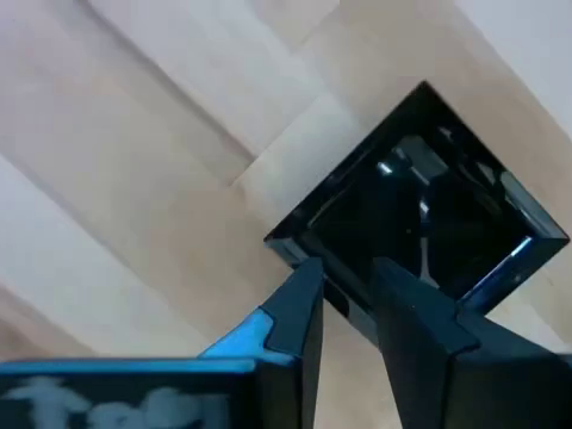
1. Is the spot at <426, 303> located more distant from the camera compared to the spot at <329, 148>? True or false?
false
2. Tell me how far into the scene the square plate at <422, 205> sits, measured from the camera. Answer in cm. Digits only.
11.3
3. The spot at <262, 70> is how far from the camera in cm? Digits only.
12.2
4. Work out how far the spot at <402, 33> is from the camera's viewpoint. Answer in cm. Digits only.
11.6
